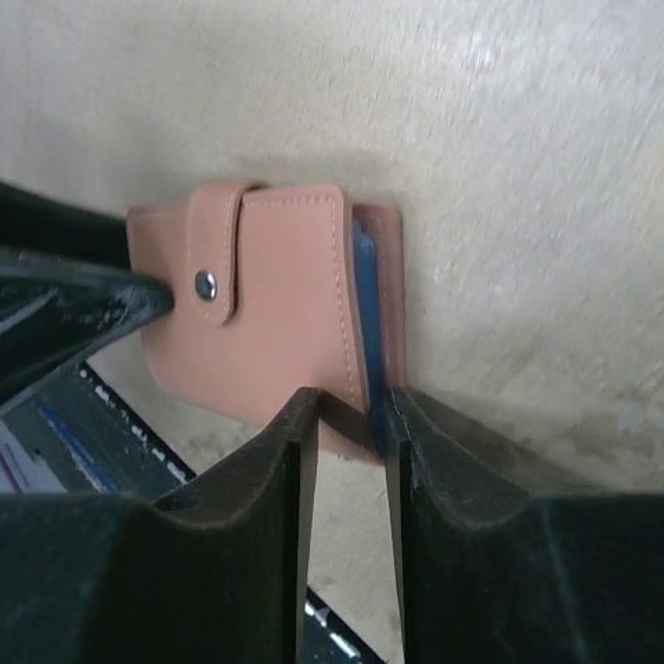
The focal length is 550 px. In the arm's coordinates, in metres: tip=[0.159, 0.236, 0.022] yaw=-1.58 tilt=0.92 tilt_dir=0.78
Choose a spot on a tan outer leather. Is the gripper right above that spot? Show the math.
Tan outer leather: at (288, 338)
Where the gripper would land: (350, 397)
Gap right in the picture ≈ -0.017 m
Gap up in the picture ≈ 0.015 m
Picture right, in the arm's axes = (cos(yaw), sin(yaw)) = (cos(-1.58), sin(-1.58)) = (-0.009, -1.000)
Picture up, in the arm's axes = (-sin(yaw), cos(yaw)) = (1.000, -0.009)
Move = gap right · picture right + gap up · picture up = -0.017 · (-0.009, -1.000) + 0.015 · (1.000, -0.009) = (0.015, 0.017) m
Goal = tip + move = (0.159, 0.236) + (0.015, 0.017) = (0.174, 0.253) m
Distance to move = √(0.015² + 0.017²) = 0.023 m
Lined up (within 0.02 m)? 0.023 ≥ 0.02, so no
